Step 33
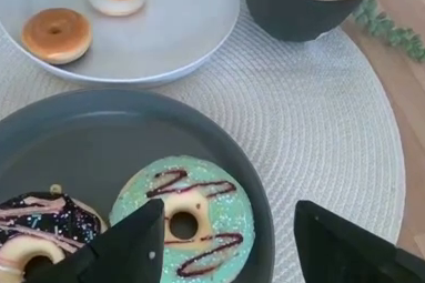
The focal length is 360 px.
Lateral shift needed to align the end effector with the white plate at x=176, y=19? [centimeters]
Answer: Probably 2.9 cm left.
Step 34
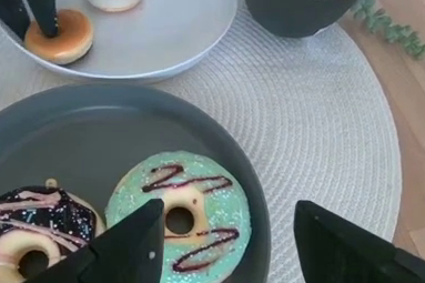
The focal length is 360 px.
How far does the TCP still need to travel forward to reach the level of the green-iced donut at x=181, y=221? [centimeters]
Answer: That'd be 8.9 cm.
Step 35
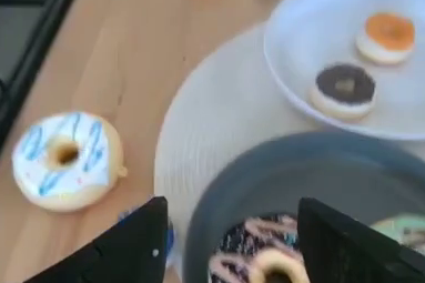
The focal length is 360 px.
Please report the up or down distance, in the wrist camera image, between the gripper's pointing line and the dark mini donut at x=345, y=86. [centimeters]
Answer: 1.2 cm up in the tool frame.
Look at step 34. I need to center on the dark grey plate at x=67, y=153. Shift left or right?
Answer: Pretty sure it's left.
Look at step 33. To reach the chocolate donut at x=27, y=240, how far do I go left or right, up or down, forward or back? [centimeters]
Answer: Approximately 9.8 cm left, 4.6 cm down and 6.2 cm forward.
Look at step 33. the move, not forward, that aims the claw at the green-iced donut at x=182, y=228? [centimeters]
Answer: Move 2.0 cm left and 5.4 cm down.
